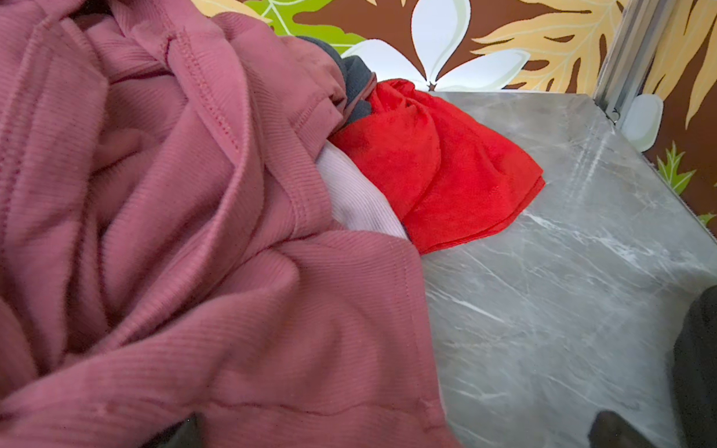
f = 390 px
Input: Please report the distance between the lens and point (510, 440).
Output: 0.180m
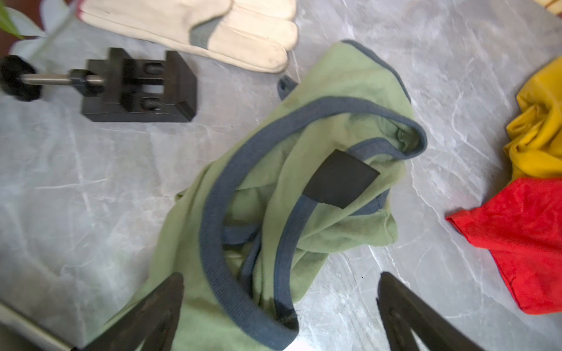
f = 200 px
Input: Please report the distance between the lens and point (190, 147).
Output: 0.227m
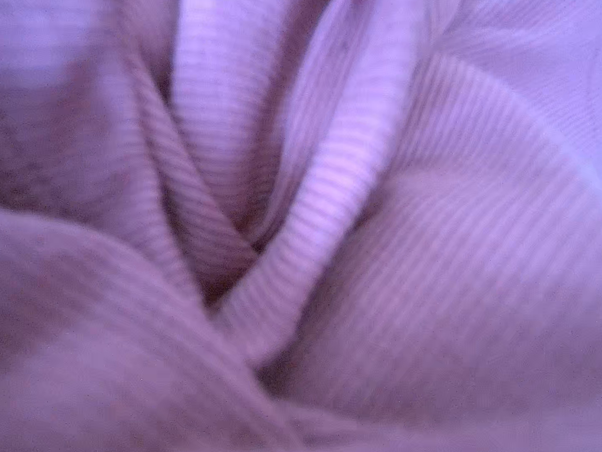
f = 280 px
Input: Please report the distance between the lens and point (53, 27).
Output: 0.052m
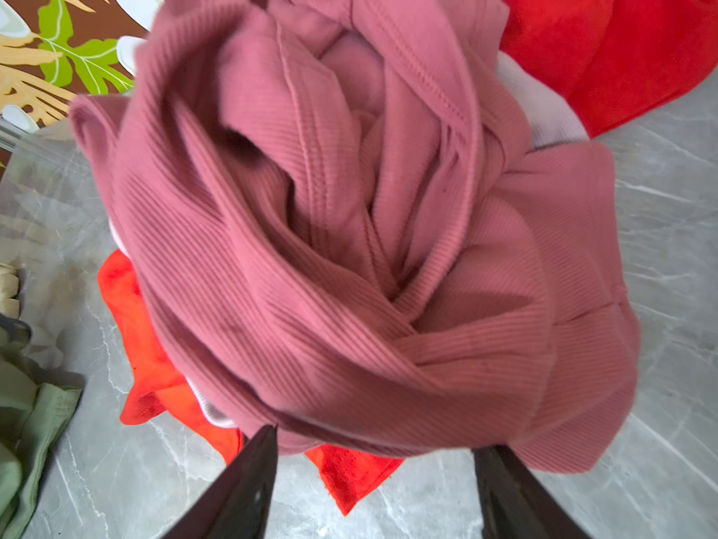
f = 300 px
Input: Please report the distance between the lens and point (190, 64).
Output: 0.086m
